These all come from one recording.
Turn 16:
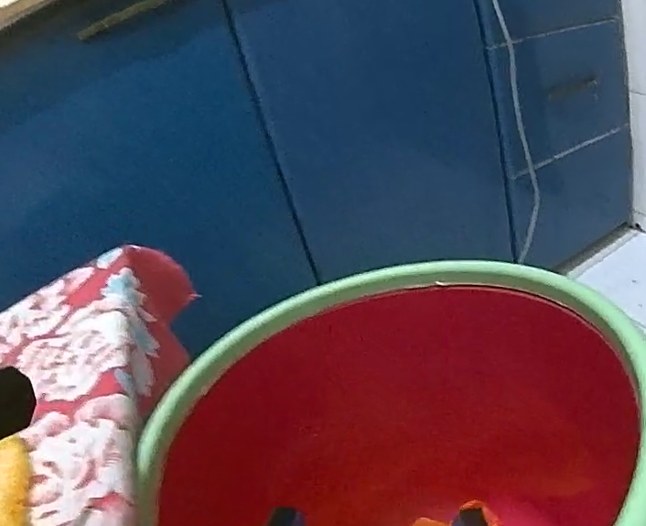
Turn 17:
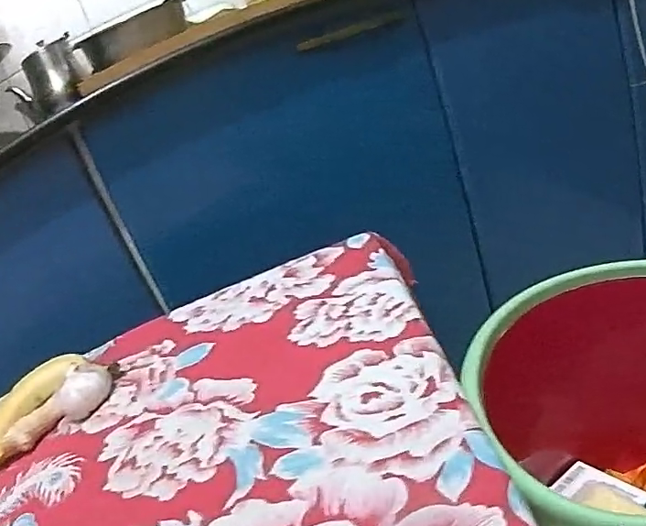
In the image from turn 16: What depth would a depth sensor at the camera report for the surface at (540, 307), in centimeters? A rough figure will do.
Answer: 28
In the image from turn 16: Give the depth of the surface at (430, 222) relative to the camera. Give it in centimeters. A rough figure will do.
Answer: 89
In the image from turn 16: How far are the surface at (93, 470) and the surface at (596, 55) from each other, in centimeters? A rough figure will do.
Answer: 107
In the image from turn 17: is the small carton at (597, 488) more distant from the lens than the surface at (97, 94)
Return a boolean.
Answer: false
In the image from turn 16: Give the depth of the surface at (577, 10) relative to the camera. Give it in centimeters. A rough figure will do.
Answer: 89
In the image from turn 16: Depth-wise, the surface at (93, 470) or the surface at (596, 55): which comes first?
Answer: surface at (93, 470)
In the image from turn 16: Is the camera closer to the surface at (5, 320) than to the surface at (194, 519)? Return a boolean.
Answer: false
